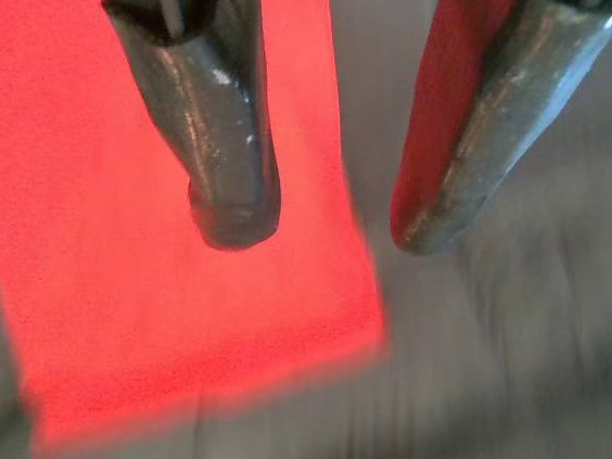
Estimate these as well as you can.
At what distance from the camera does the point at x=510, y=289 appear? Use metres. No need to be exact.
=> Estimated at 0.60 m.
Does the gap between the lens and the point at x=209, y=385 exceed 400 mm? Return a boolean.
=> true
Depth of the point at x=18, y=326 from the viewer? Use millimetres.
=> The depth is 440 mm.
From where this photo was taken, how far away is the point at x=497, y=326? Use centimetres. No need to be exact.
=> It's roughly 58 cm from the lens.
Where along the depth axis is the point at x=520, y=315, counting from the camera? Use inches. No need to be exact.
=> 23 in or so.
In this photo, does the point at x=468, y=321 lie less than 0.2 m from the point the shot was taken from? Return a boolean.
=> false
